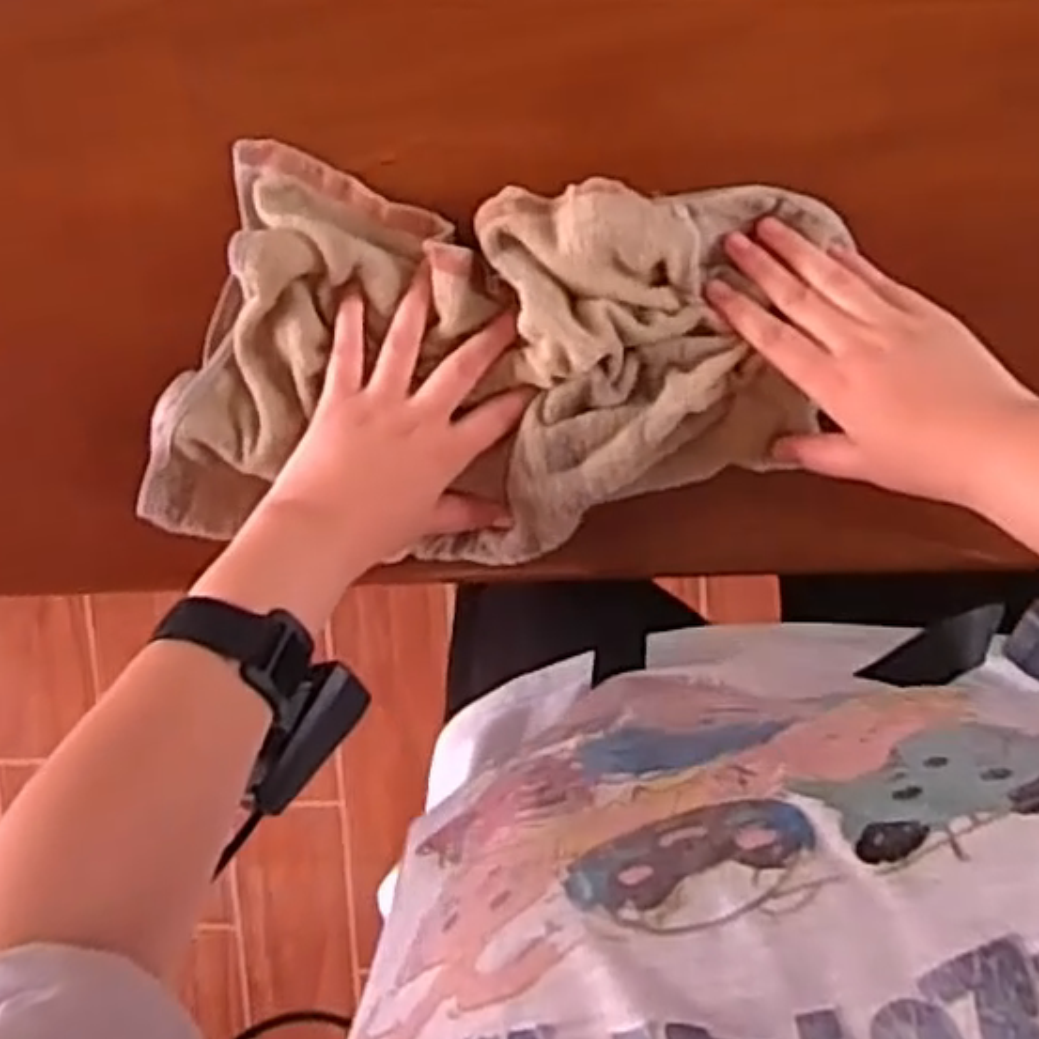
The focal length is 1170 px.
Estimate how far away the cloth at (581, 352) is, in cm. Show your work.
Edge pixels: (189, 370), (813, 425)
Actual span: about 30.1 cm
Span in the image = sqrt((813 - 189)^2 + (425 - 370)^2) = 626 px
Depth = focal length * actual span / span in the image = 1170 * 30.1 / 626 = 56.3 cm
